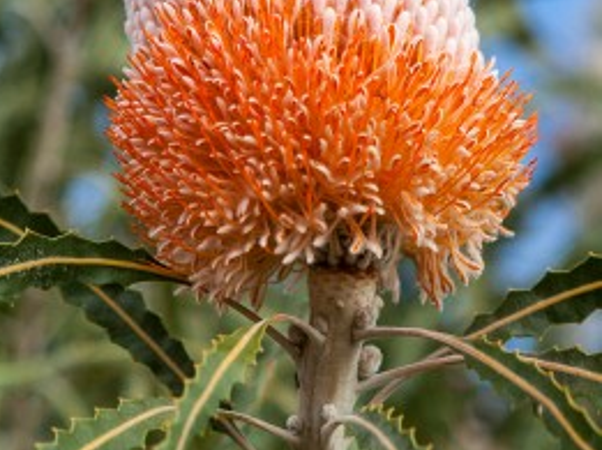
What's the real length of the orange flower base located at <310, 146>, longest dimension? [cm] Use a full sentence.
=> Based on the photo, the length of the orange flower base located at <310, 146> is estimated at 7.8 centimetres.
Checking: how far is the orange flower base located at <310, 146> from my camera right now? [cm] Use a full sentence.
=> Seen from the camera, the orange flower base located at <310, 146> lies at a depth of 46.4 centimetres.
